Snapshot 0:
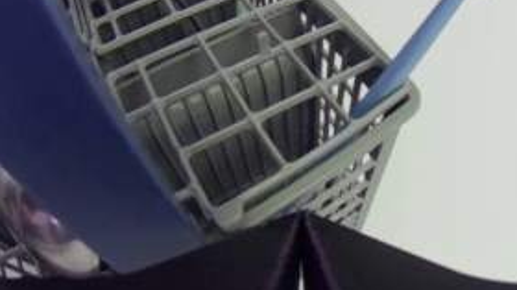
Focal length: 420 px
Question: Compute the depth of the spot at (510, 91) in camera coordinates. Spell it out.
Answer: Twenty-five centimetres.

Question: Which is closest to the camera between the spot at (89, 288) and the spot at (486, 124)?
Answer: The spot at (89, 288).

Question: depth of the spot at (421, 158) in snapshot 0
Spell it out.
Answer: Twenty-three centimetres.

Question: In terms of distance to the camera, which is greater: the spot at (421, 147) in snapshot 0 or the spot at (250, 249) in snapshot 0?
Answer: The spot at (421, 147) in snapshot 0.

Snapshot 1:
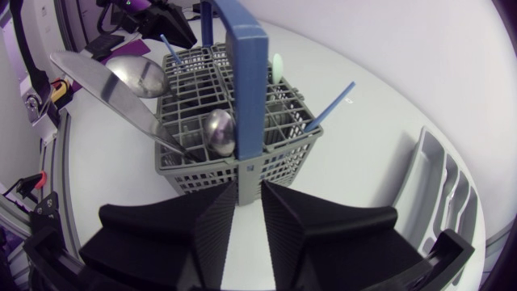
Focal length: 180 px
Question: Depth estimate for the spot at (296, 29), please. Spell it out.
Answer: Sixty-nine centimetres.

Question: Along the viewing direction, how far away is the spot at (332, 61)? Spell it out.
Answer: Fifty-three centimetres.

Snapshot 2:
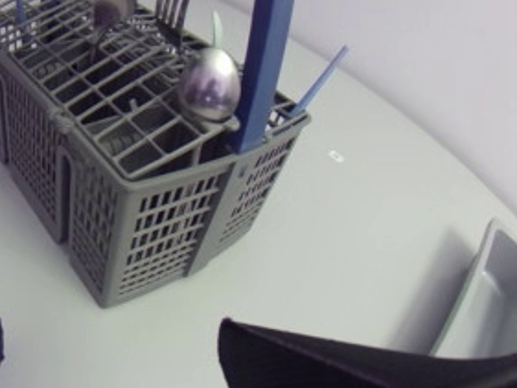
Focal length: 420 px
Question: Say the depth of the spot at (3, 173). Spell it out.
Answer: Thirty centimetres.

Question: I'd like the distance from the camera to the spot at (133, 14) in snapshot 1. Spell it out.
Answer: Seventeen centimetres.

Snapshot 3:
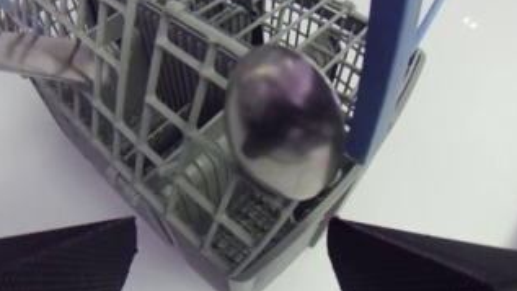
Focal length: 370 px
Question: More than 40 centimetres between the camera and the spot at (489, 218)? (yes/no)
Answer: No.

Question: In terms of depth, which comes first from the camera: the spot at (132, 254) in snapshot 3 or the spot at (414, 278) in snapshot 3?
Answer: The spot at (414, 278) in snapshot 3.

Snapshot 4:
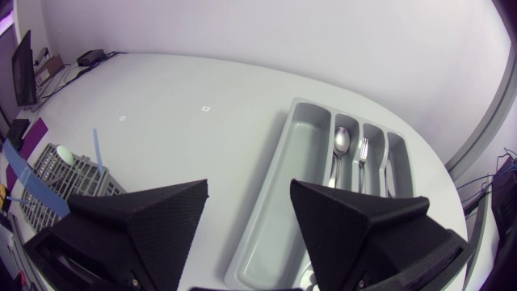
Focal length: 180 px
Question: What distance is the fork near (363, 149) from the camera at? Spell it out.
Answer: Thirty-four centimetres.

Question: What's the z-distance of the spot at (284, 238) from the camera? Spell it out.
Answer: Twenty-four centimetres.

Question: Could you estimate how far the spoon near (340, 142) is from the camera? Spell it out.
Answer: Thirty-four centimetres.

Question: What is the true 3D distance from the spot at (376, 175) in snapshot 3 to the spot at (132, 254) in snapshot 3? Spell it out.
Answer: Twenty-two centimetres.

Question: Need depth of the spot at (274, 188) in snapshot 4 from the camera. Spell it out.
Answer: Twenty-nine centimetres.

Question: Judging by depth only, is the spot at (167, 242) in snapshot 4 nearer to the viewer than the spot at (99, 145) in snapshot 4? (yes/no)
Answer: Yes.

